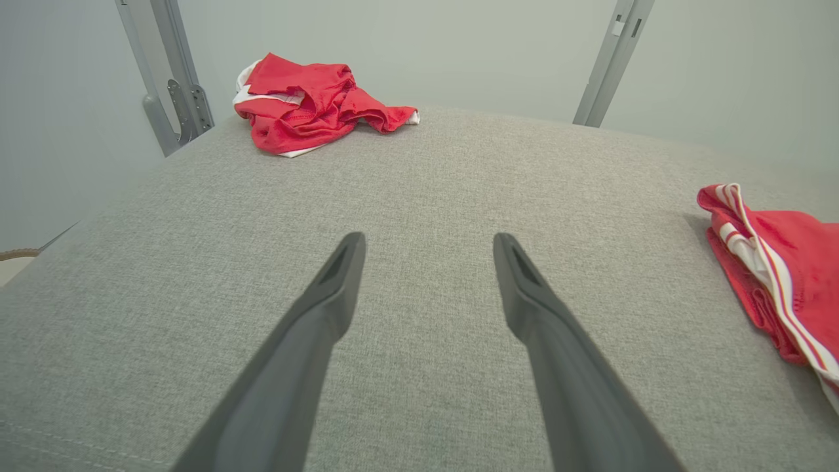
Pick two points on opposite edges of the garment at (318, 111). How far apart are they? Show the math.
Physical size ≈ 18.6 cm
Opposite edges: (234, 98), (402, 124)
Size in pixels = √((402 − 234)² + (124 − 98)²) = 170 px
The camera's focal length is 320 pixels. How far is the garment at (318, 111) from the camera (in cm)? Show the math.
Distance from the camera = focal length × physical size / size in pixels = 320 × 18.6 / 170 = 35.0 cm
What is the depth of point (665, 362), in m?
0.18
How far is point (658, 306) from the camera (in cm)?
20.6
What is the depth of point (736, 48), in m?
0.62
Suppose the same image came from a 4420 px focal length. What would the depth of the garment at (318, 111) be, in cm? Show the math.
Distance from the camera = focal length × physical size / size in pixels = 4420 × 18.6 / 170 = 483.6 cm
